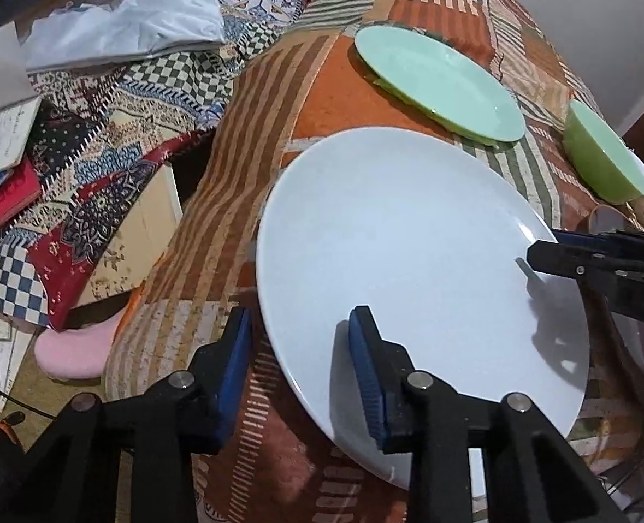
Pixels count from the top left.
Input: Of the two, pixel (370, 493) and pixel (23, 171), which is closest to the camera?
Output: Pixel (370, 493).
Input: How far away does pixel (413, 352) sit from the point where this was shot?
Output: 13.3 cm.
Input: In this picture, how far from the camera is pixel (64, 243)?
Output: 25.0 cm.
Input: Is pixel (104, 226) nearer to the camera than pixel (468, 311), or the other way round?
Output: Pixel (468, 311).
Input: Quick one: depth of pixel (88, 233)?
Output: 24.8 cm.
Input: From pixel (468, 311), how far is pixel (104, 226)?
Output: 28.3 cm.
